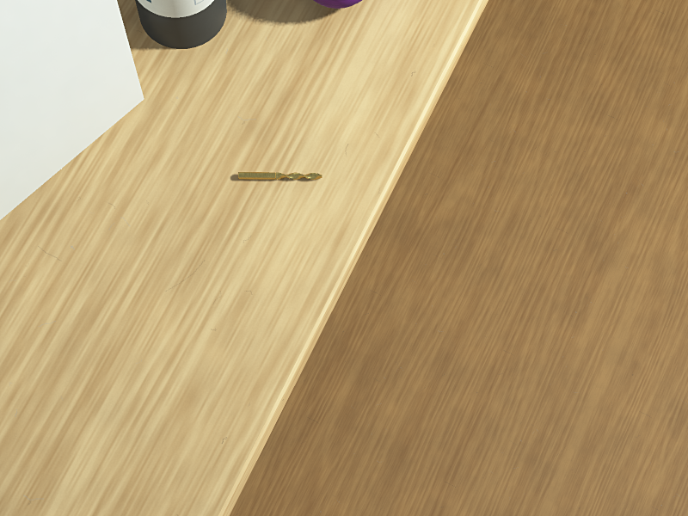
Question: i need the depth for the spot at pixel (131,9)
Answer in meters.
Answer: 0.861 meters

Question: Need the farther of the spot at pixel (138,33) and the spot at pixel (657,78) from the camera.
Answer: the spot at pixel (657,78)

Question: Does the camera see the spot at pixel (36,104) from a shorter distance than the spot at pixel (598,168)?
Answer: yep

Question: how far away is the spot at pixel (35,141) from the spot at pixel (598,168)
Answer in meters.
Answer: 1.129 meters

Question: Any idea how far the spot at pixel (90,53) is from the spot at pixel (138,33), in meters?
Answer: 0.115 meters

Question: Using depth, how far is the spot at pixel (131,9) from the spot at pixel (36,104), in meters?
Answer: 0.150 meters

